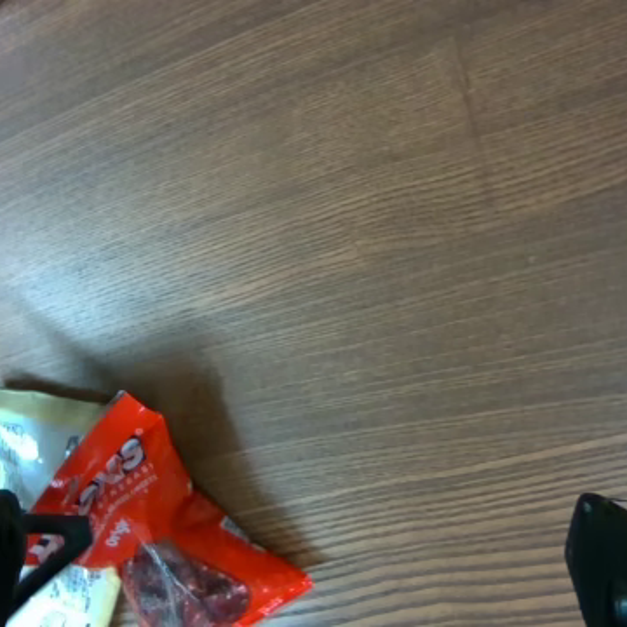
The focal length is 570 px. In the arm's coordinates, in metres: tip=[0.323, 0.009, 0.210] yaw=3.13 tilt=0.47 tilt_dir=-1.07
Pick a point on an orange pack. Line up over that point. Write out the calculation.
Orange pack: at (202, 577)
Going straight down, the gripper lands at: (396, 367)
Offset right in the picture ≈ -0.098 m
Offset up in the picture ≈ -0.112 m
Picture right, in the arm's axes = (cos(yaw), sin(yaw)) = (cos(3.13), sin(3.13)) = (-1.000, 0.012)
Picture up, in the arm's axes = (-sin(yaw), cos(yaw)) = (-0.012, -1.000)
Move = offset right × picture right + offset up × picture up = -0.098 × (-1.000, 0.012) + (-0.112) × (-0.012, -1.000) = (0.099, 0.111) m
New position = tip + move = (0.323, 0.009) + (0.099, 0.111) = (0.422, 0.120) m
Length of the move = √(0.099² + 0.111²) = 0.149 m
Lined up before moving (within 0.02 m)? 0.149 ≥ 0.02, so no
